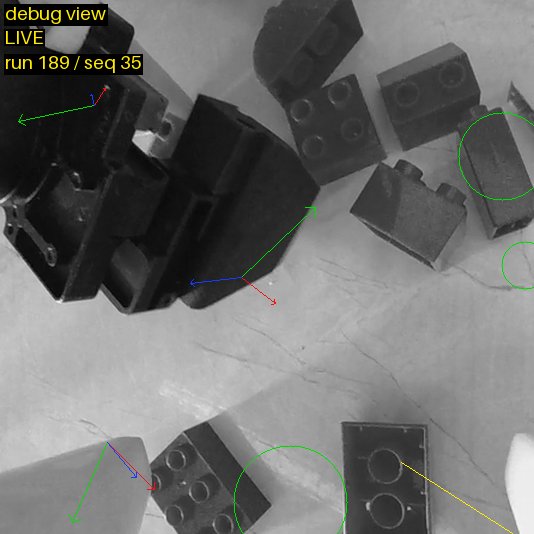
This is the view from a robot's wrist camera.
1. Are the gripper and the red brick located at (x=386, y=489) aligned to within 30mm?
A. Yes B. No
B
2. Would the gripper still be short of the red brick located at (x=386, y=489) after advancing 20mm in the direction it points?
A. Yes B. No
A
